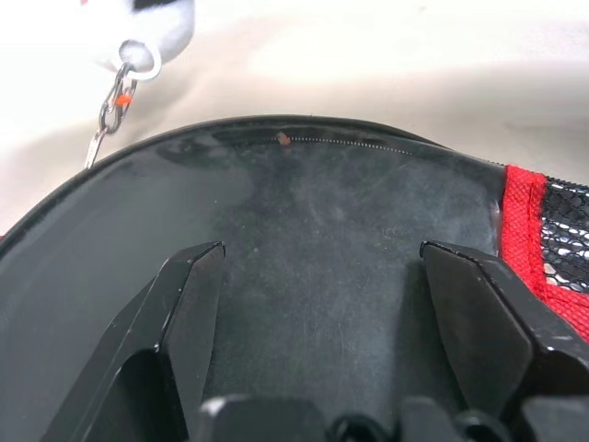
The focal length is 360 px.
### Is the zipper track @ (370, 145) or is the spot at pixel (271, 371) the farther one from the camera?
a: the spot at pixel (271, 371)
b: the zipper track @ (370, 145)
b

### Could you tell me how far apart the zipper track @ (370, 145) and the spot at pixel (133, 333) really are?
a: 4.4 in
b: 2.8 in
a

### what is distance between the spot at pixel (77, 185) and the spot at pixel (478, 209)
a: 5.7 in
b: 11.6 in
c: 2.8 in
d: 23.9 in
a

